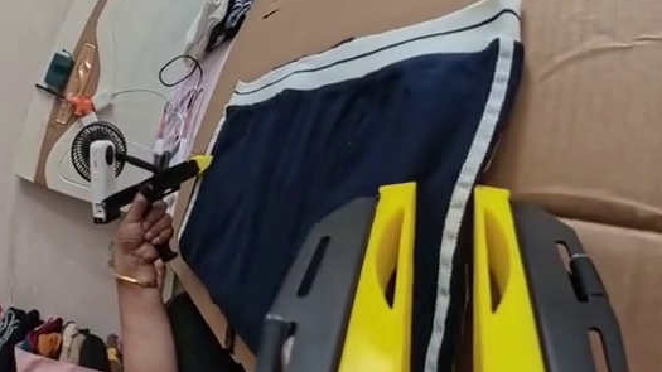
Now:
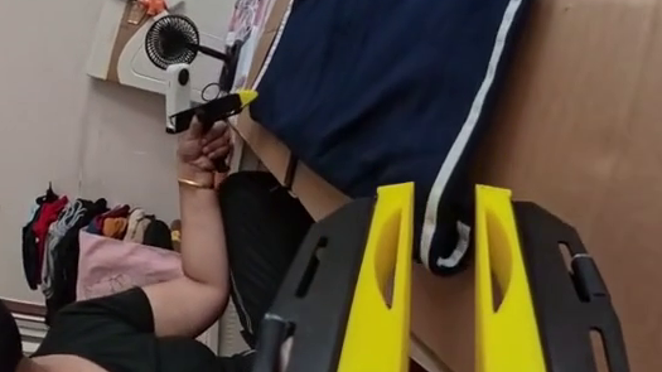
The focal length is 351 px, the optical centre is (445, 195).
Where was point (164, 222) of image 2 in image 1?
[100, 338]
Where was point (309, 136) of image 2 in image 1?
[246, 318]
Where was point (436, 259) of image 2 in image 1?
out of view
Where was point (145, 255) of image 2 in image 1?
out of view
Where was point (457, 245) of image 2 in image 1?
out of view
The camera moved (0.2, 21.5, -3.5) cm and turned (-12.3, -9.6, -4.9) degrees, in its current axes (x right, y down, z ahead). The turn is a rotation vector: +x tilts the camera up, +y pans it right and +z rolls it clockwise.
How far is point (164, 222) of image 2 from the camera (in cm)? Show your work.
Same point in image 1: (100, 338)
Lens distortion: too large to triangulate
Estimated depth ≈ 269.4 cm
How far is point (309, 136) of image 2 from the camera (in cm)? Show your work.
Same point in image 1: (246, 318)
Lens distortion: too large to triangulate
Estimated depth ≈ 78.8 cm
